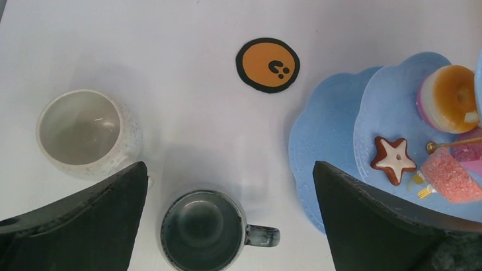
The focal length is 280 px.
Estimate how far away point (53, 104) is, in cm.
27.0
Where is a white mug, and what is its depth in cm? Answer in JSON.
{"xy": [88, 135], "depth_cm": 33.6}
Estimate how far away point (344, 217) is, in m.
0.11
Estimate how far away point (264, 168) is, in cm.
37.1
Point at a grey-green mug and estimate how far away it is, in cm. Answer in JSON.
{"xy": [207, 232], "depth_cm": 33.9}
